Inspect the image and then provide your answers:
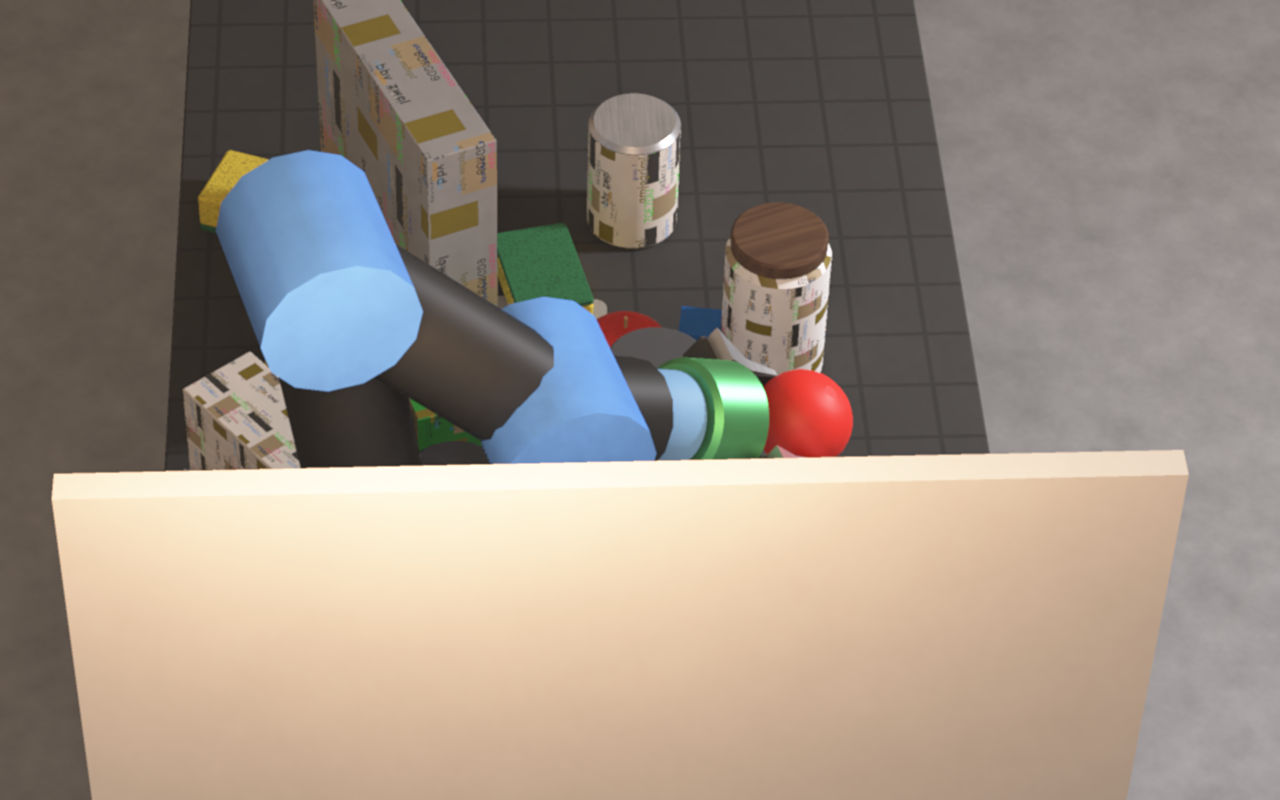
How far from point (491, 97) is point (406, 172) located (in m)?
0.414

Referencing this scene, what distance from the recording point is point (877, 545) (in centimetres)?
212.6

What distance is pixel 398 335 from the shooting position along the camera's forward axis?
7.158 feet

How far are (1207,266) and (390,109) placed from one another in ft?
4.887

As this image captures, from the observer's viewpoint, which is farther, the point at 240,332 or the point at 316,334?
the point at 240,332

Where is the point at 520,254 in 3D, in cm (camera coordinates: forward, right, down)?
(289.6, -9.6, -11.7)

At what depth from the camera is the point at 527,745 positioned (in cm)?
224.1

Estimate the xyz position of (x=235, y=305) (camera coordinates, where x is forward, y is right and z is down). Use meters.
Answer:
(2.888, -0.324, -0.076)

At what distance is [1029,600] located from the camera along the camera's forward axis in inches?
85.38

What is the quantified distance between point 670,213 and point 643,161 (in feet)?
0.248

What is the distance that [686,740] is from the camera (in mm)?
2246

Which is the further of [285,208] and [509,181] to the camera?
[509,181]

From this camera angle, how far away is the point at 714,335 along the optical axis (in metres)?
2.420

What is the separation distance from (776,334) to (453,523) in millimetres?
723

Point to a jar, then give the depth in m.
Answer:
[777, 286], 2.740 m

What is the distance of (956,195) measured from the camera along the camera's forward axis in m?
3.989

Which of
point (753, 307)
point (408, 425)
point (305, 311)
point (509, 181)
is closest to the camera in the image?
point (305, 311)

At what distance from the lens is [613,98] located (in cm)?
290.9
